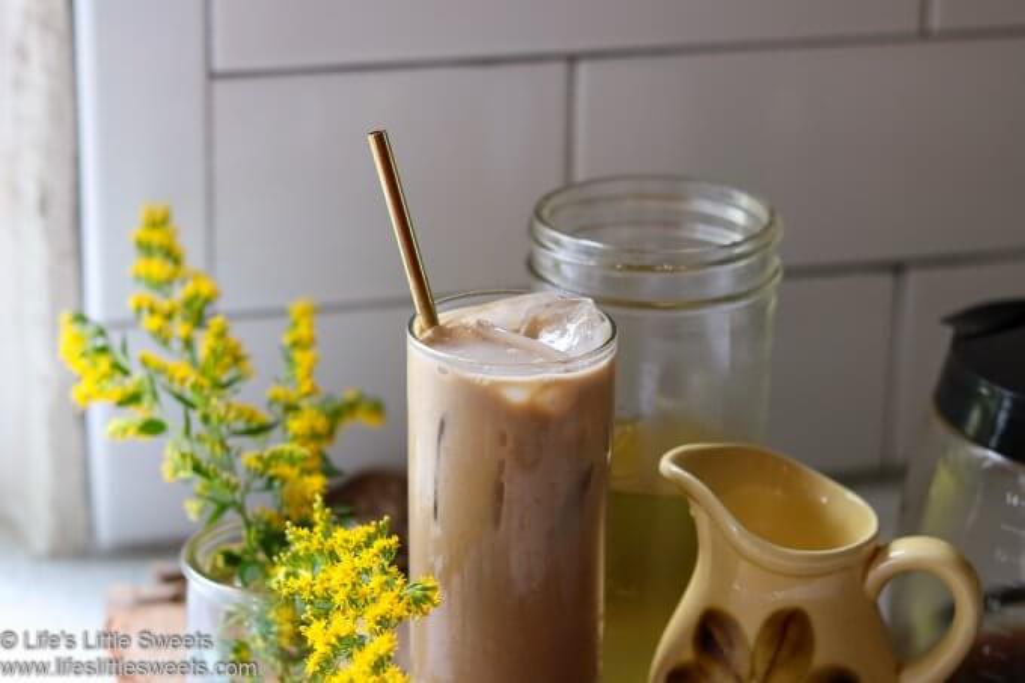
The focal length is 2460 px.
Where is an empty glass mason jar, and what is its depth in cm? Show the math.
Position in the image: (665, 362)
Edges: (642, 679), (670, 177)
Apparent size = √((670 - 642)² + (679 - 177)²) = 503 px
Actual size ≈ 17.5 cm
Distance from the camera = focal length · actual size / apparent size = 2460 · 17.5 / 503 = 85.6 cm
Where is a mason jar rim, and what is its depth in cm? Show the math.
Position in the image: (654, 255)
Edges: (531, 225), (778, 225)
Apparent size = 778 - 531 = 247 px
Actual size ≈ 8.5 cm
Distance from the camera = focal length · actual size / apparent size = 2460 · 8.5 / 247 = 84.7 cm
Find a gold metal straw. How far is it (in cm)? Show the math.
Position in the image: (403, 228)
Edges: (376, 131), (430, 327)
Apparent size = √((430 - 376)² + (327 - 131)²) = 203 px
Actual size ≈ 6.4 cm
Distance from the camera = focal length · actual size / apparent size = 2460 · 6.4 / 203 = 77.6 cm
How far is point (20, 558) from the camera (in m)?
0.975
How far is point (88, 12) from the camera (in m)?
0.895
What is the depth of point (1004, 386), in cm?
83.7
